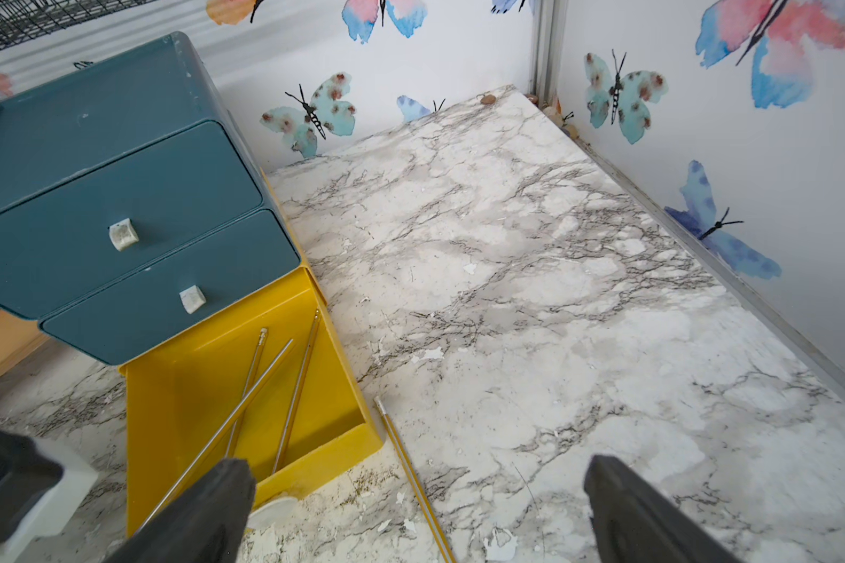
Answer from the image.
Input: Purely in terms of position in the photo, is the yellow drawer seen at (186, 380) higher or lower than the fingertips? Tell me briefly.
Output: The yellow drawer seen at (186, 380) is higher in the photo.
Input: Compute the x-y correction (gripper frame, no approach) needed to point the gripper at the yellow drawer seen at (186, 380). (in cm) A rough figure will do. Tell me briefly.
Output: The gripper should go 24 cm left and 18 cm down.
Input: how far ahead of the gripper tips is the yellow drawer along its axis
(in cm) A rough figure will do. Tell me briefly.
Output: 23 cm from the fingertips.
